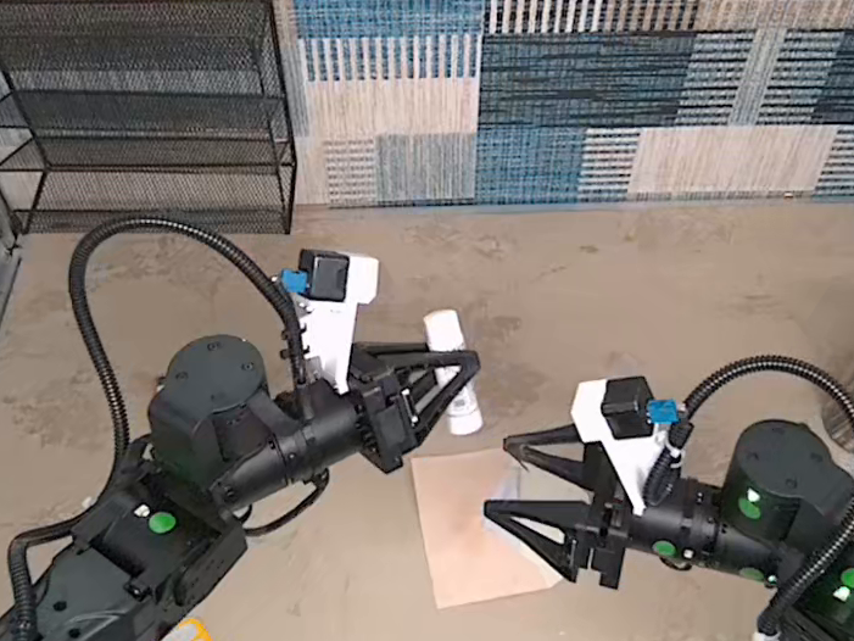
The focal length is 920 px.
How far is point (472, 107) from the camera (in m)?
1.149
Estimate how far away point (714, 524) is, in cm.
61.4
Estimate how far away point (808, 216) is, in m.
1.230
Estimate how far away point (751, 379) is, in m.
0.580
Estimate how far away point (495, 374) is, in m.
1.068
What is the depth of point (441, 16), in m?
1.046
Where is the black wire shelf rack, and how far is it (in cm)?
(105, 88), 111.7 cm
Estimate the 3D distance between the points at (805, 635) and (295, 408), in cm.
34.8
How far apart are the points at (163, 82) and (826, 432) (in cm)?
86.1
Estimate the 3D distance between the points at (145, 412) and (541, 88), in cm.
75.3
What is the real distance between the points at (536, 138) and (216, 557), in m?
0.781
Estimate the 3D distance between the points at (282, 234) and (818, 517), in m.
0.709
